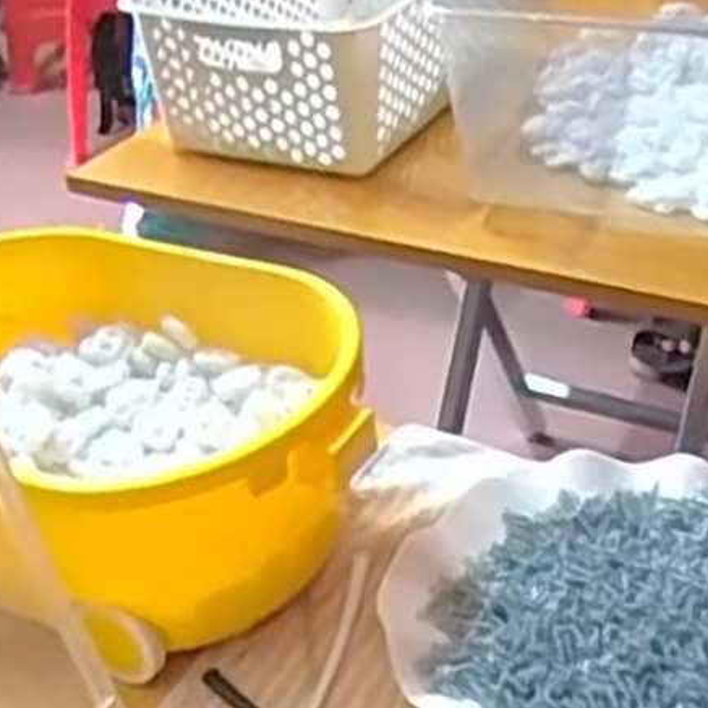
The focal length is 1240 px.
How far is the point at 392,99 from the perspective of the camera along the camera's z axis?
2.850 feet

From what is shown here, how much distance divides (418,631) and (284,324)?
158 mm

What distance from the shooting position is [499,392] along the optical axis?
4.561ft

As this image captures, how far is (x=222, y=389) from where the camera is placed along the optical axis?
0.555 metres

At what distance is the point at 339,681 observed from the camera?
1.602ft

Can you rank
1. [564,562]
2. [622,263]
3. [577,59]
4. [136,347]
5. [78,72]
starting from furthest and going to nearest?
[78,72]
[577,59]
[622,263]
[136,347]
[564,562]

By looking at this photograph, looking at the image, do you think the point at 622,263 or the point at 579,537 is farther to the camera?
the point at 622,263

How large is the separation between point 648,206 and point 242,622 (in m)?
0.441

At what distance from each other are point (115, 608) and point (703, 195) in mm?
497

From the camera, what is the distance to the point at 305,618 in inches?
20.10

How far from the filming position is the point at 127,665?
1.572 ft

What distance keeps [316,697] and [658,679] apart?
0.132 meters

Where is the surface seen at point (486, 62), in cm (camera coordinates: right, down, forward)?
(10.0, -21.8, 93.1)

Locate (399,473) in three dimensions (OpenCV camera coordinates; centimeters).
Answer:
(2.1, 5.6, 58.2)

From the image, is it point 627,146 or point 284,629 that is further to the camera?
point 627,146

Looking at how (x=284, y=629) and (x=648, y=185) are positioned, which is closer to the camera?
(x=284, y=629)

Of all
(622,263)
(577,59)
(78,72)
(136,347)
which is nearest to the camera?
(136,347)

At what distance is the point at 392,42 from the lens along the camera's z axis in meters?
0.840

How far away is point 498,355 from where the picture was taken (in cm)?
135.2

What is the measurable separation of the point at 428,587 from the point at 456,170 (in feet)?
1.514

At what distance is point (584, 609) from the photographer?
0.472 meters

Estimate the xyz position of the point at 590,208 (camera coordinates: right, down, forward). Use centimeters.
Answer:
(15.5, -9.6, 81.1)

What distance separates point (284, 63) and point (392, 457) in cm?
35.0
